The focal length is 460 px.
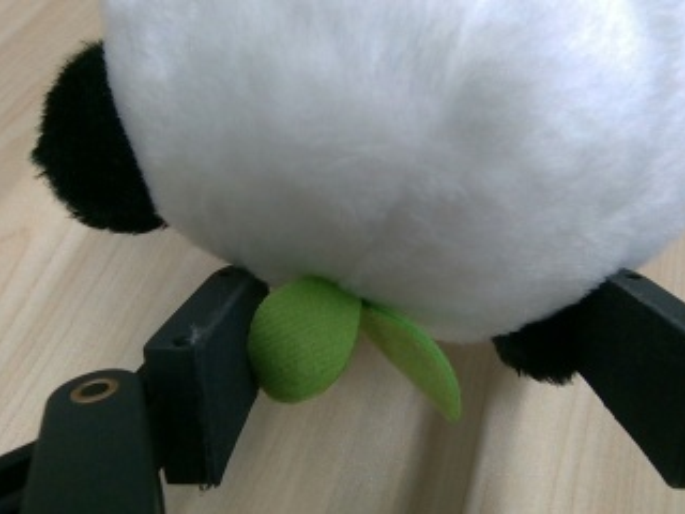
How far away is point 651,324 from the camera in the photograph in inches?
2.59

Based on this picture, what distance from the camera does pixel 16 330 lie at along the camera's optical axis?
0.137 metres

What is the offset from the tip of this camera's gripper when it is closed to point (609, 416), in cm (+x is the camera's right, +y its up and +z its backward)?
(5.9, -4.1, -2.0)

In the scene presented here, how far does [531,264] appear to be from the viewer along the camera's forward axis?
6.3 cm

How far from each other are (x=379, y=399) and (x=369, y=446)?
0.51 inches

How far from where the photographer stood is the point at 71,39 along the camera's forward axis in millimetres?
183

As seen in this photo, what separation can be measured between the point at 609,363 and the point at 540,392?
62 millimetres

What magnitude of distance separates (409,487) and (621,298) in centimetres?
7.9

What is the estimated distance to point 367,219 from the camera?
0.063m

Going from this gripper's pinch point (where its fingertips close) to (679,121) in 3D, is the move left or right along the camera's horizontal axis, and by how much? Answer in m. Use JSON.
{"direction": "right", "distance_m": 0.033}

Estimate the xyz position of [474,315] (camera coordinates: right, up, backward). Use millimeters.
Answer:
(21, -9, -72)

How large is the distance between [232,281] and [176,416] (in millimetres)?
24

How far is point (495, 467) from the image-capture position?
0.125 m

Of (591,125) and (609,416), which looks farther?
(609,416)

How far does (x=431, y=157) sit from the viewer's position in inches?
2.20

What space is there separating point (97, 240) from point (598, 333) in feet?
0.464

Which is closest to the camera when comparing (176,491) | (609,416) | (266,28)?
(266,28)

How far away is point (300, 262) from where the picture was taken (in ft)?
0.242

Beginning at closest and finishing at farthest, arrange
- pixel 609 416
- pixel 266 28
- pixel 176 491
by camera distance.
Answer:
1. pixel 266 28
2. pixel 176 491
3. pixel 609 416

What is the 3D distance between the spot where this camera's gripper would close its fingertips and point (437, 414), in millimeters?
44

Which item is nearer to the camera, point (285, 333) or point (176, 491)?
point (285, 333)

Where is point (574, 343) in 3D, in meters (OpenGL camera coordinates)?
(0.046, -0.017, -0.087)

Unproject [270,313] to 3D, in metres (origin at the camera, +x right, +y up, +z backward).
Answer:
(-0.011, -0.009, -0.074)

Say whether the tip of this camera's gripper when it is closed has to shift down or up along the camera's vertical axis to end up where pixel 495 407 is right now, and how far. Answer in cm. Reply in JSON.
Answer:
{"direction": "down", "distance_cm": 3.7}

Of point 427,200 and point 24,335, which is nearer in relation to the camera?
point 427,200

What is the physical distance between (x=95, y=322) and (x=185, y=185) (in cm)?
8.9

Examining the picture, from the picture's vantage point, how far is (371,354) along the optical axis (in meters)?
0.137
